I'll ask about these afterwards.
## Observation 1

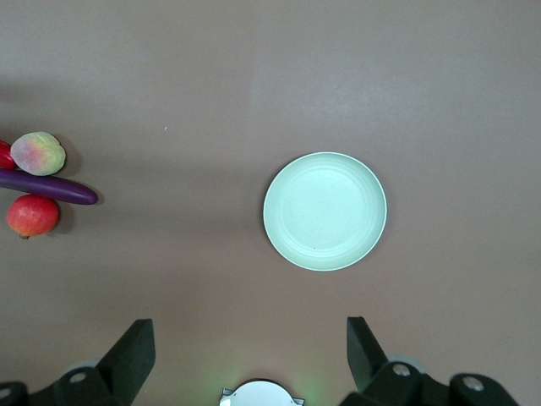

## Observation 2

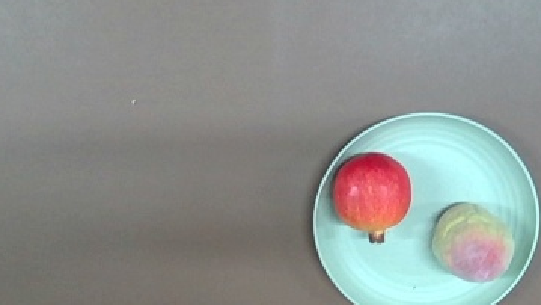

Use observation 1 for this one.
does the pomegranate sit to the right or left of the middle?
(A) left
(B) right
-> A
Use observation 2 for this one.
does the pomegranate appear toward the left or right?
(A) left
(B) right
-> B
